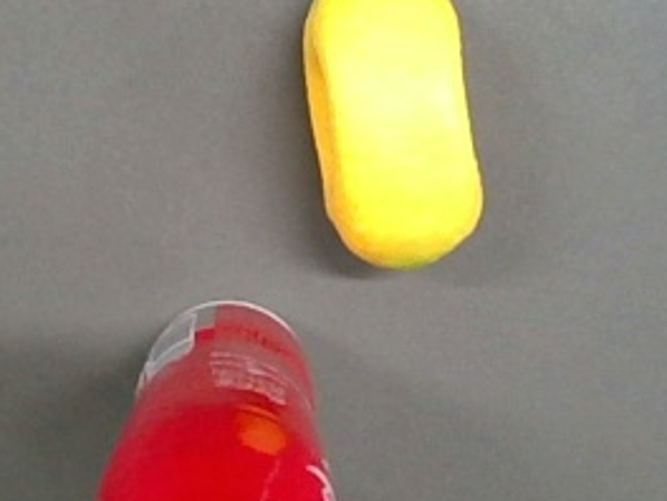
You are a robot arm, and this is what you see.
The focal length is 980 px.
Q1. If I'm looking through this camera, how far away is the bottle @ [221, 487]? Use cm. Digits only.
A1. 17.4

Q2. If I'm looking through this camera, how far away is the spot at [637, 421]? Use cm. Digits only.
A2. 32.5

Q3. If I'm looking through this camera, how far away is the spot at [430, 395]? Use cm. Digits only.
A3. 31.6

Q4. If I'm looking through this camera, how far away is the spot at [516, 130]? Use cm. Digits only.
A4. 30.6

